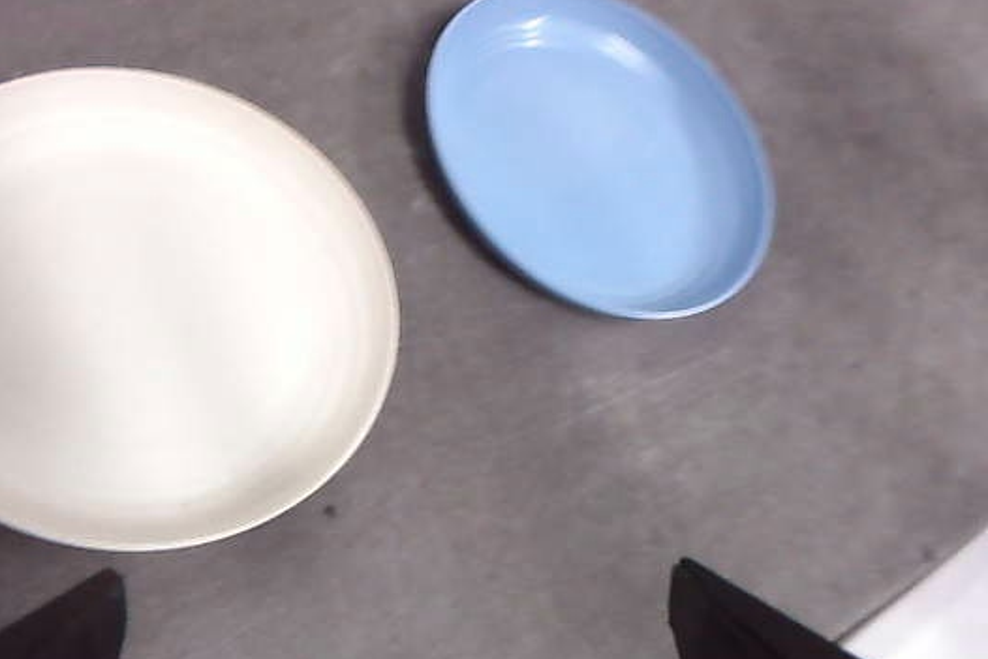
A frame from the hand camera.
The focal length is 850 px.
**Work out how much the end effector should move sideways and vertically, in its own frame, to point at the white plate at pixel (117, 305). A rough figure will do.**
It's 12 centimetres left and 2 centimetres down.

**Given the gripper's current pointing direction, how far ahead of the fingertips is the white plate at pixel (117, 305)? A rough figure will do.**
About 23 centimetres along the axis.

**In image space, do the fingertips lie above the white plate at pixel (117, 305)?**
No.

